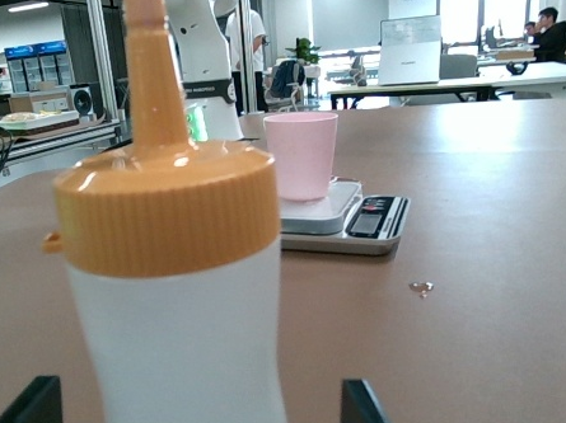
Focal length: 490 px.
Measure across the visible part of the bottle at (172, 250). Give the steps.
Actual span ≈ 4.7 cm
Opposite edges: (66, 260), (278, 241)
Span in pixels = √((278 − 66)² + (260 − 241)²) = 213 px
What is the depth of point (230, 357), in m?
0.107
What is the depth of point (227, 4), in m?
1.084
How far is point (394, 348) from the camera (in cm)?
30.9
